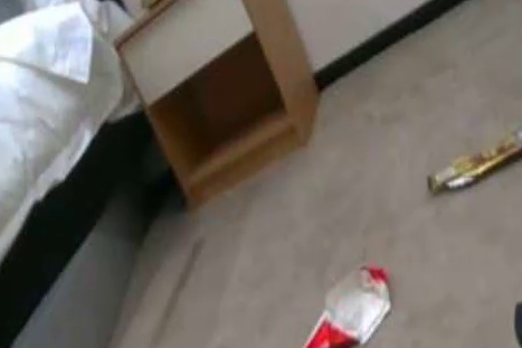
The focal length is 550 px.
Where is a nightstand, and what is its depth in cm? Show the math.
Location: (215, 31)
Edges: (144, 103), (297, 34)
Size in pixels = √((297 - 144)² + (103 - 34)²) = 168 px
Real size ≈ 47.4 cm
Distance from the camera = focal length × real size / size in pixels = 550 × 47.4 / 168 = 155.2 cm
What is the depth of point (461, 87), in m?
1.20
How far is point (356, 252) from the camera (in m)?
0.99
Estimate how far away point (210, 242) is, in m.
1.42
